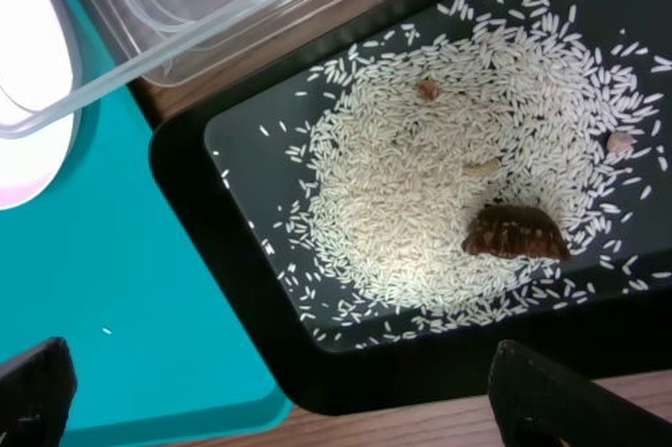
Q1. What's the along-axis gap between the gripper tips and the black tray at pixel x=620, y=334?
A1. approximately 3.7 inches

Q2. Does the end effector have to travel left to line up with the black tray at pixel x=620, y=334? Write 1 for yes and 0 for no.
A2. 0

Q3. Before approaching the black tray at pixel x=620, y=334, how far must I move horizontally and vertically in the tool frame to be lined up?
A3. right: 6.5 inches and down: 2.9 inches

